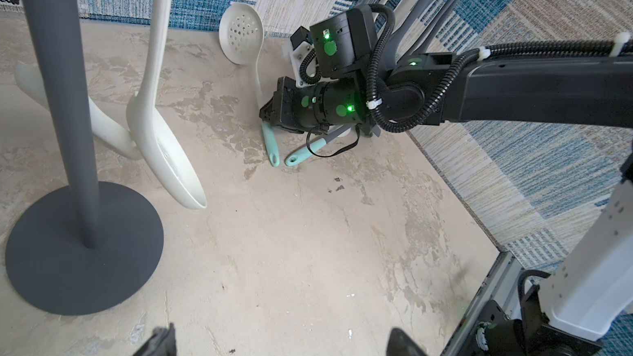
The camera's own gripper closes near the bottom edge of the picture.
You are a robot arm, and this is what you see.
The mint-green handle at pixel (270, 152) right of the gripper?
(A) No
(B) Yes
A
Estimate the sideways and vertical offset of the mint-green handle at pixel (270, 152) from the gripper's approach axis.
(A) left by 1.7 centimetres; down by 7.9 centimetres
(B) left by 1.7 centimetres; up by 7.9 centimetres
A
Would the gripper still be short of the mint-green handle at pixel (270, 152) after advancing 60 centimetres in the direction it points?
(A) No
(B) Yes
A
